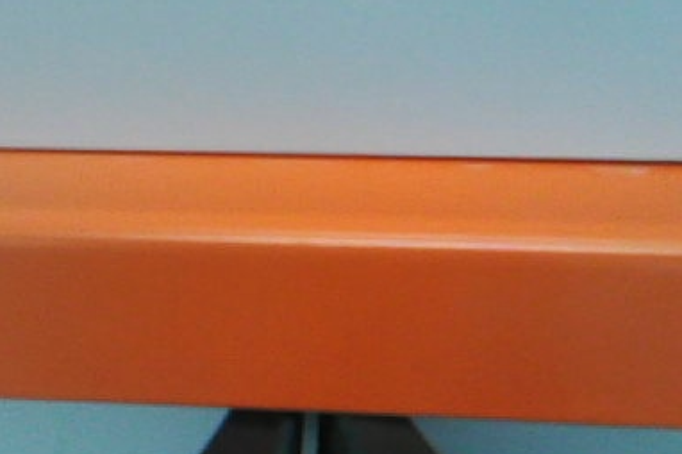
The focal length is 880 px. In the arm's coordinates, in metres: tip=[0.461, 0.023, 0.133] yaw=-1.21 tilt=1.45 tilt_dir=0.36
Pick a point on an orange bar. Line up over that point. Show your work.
Orange bar: pixel (311, 313)
Going straight down, the gripper lands at: (319, 415)
Gap right in the image ≈ -0.001 m
Gap up in the image ≈ -0.018 m, ignoring height (the point only appears above the landing spot because of the viewpoint)
Image right, in the arm's axes = (cos(yaw), sin(yaw)) = (cos(-1.21), sin(-1.21)) = (0.353, -0.936)
Image up, in the arm's axes = (-sin(yaw), cos(yaw)) = (0.936, 0.353)
Move = gap right · image right + gap up · image up = -0.001 · (0.353, -0.936) + (-0.018) · (0.936, 0.353) = (-0.017, -0.005) m
Goal = tip + move = (0.461, 0.023) + (-0.017, -0.005) = (0.444, 0.018) m
Distance to move = √((-0.017)² + (-0.005)²) = 0.018 m
Lined up to begin with (within 0.02 m)? 0.018 < 0.02, so yes
